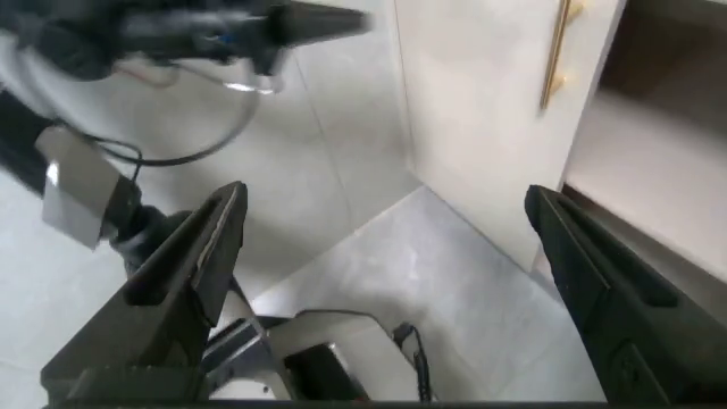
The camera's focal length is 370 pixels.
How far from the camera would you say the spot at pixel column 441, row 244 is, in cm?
Roughly 105.4 cm.
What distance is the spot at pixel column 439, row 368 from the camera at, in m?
Roughly 0.875 m.
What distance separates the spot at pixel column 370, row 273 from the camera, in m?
Roughly 1.075 m.
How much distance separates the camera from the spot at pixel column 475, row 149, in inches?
Roughly 26.8 in.
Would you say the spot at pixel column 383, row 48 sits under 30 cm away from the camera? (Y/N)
N.
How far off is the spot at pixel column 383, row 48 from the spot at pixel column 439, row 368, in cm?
Roughly 72.7 cm.
